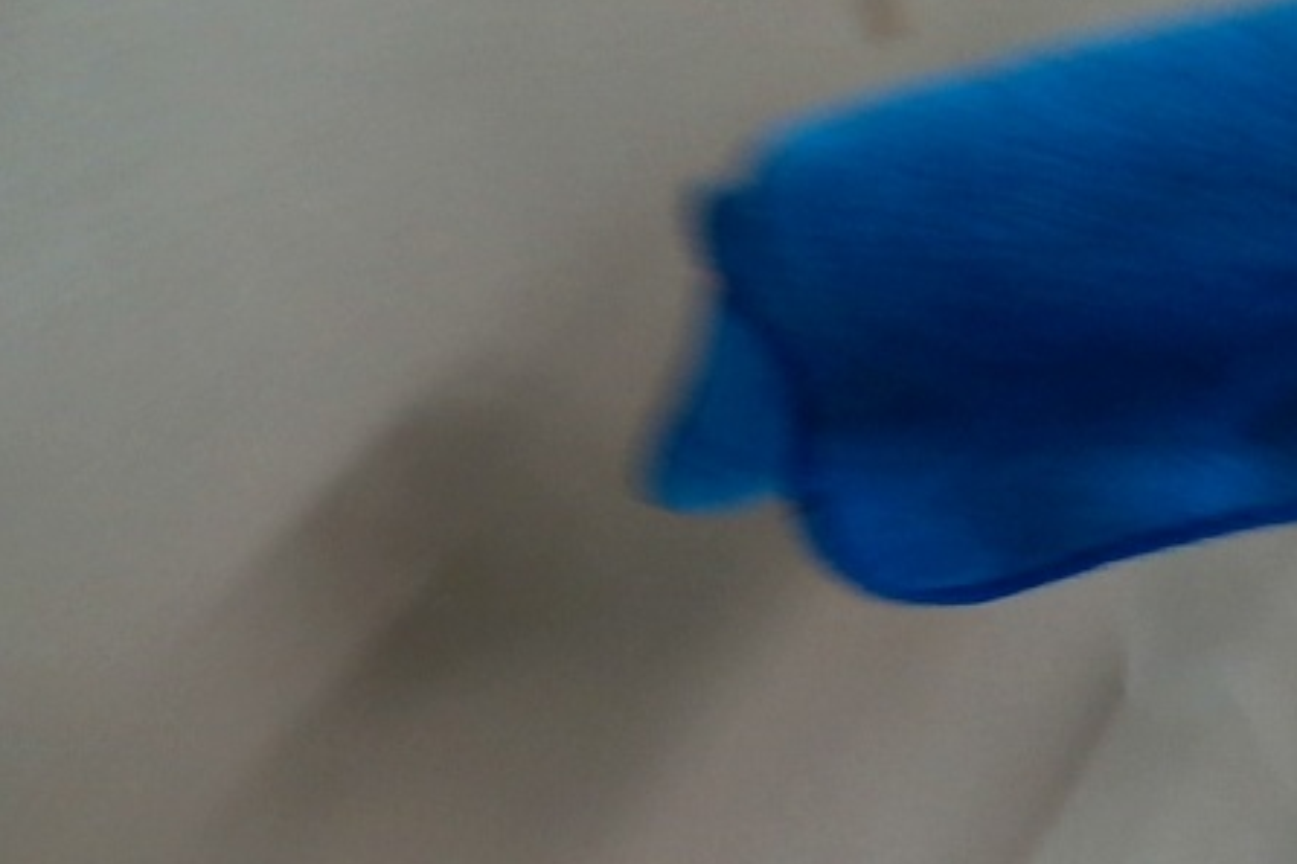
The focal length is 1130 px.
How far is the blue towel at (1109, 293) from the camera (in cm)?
23.2
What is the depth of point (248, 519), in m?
0.38
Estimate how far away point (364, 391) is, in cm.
40.1
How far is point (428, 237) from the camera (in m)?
0.41
